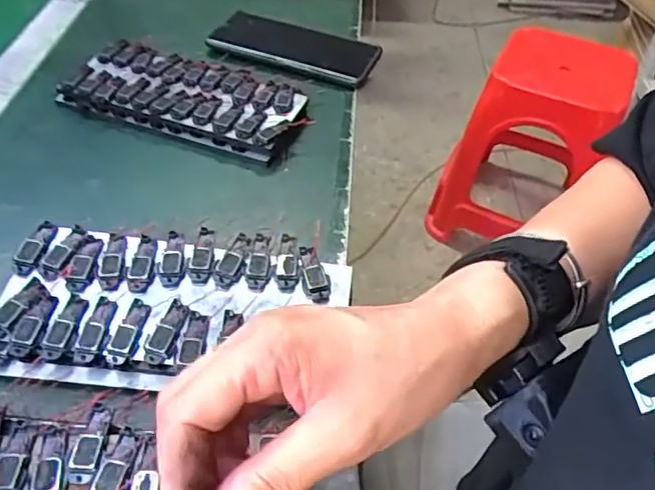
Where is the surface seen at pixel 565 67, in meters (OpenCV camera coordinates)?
(0.481, -0.360, 1.165)

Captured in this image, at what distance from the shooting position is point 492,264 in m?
0.266

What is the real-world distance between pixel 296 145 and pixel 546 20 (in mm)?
2086

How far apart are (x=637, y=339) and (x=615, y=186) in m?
0.142

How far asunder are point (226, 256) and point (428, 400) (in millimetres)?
180

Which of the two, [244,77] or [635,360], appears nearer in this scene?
[635,360]

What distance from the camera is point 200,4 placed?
690 mm

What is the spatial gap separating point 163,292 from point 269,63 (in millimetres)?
283

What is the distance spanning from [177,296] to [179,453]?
155mm

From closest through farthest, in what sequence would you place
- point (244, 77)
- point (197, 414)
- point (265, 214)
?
point (197, 414), point (265, 214), point (244, 77)

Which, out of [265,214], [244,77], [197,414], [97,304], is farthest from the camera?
[244,77]

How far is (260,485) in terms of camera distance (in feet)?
0.668

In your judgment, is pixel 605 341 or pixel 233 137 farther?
pixel 233 137

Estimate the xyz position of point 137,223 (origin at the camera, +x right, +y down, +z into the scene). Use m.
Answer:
(-0.147, -0.017, 0.445)

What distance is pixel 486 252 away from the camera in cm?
27.3

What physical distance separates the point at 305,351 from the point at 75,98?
37.9cm

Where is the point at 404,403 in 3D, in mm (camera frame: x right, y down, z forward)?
(28, 58, 211)

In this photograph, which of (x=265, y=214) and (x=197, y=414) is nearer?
(x=197, y=414)

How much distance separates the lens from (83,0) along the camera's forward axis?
0.643 meters

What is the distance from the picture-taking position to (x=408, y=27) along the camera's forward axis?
2.130 metres

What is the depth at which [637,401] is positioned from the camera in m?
0.197

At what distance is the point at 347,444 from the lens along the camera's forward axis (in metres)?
0.204

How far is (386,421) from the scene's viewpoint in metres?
0.209
